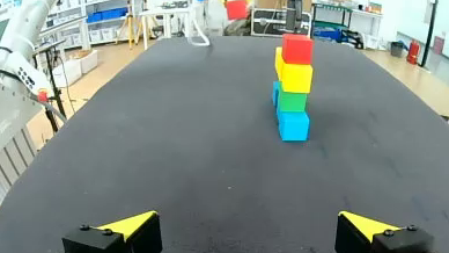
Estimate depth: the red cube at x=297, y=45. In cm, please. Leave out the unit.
26.3
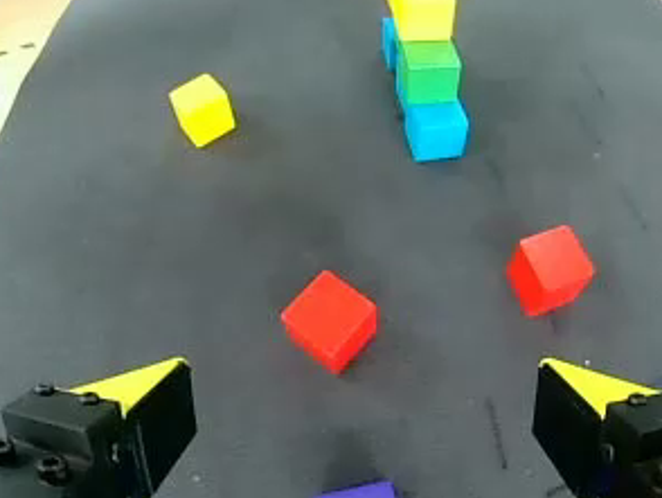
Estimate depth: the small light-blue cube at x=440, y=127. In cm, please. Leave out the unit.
27.1
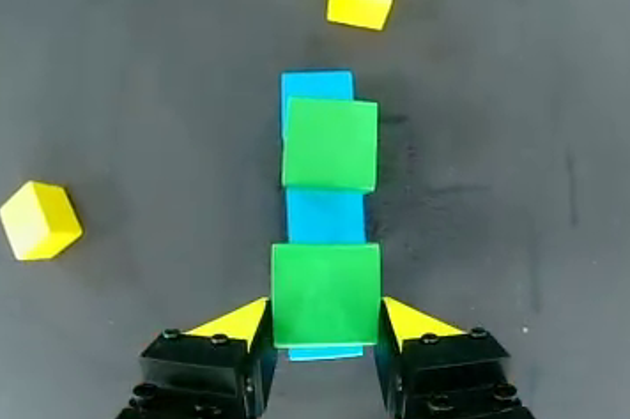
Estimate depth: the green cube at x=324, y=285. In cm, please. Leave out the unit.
9.9
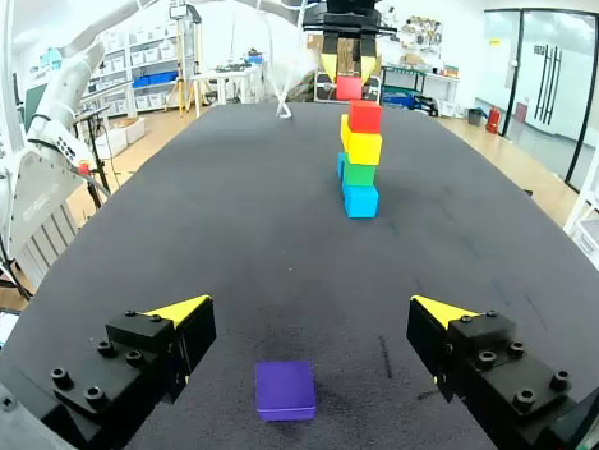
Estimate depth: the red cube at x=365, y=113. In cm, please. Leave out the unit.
26.3
